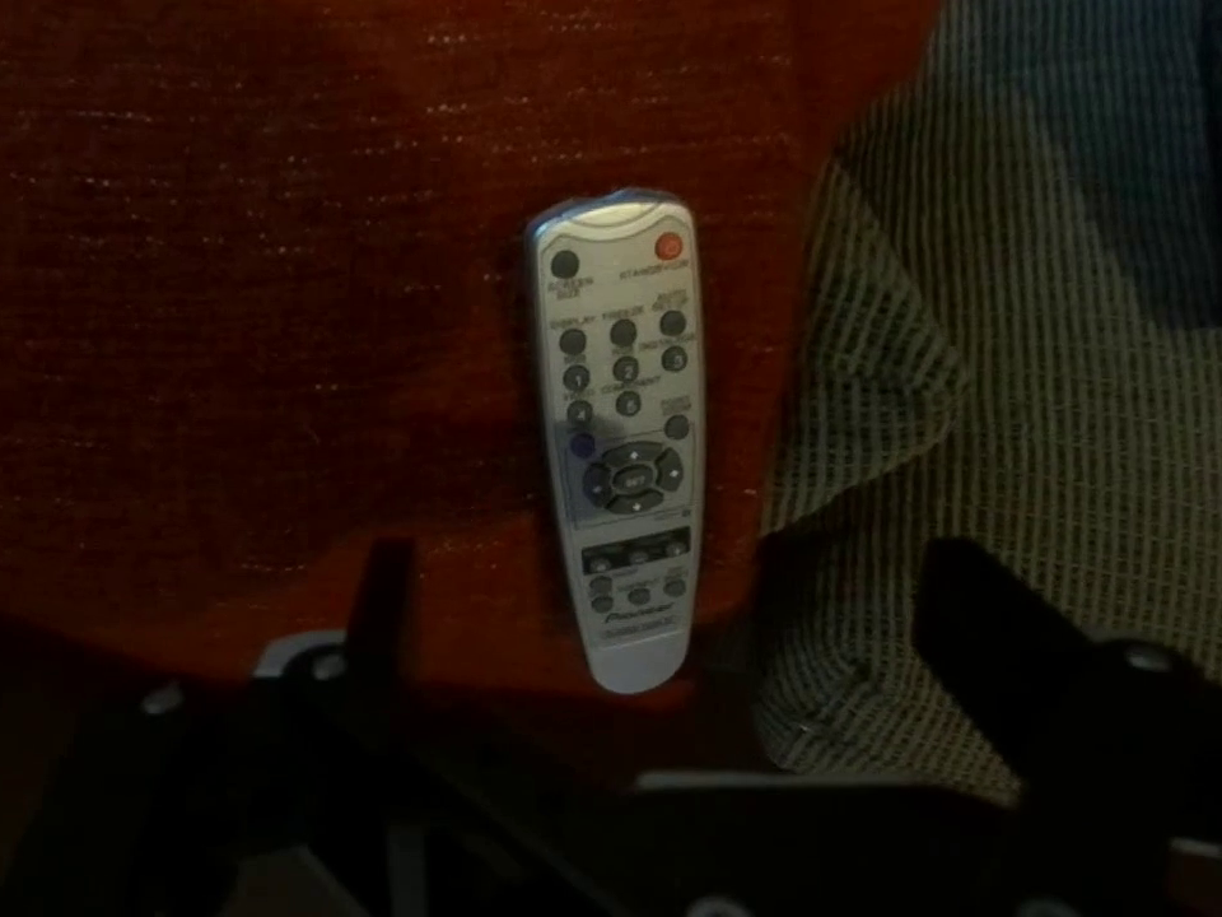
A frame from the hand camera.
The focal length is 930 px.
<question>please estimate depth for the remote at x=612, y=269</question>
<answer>0.245 m</answer>
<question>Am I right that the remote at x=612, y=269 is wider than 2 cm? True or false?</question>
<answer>true</answer>
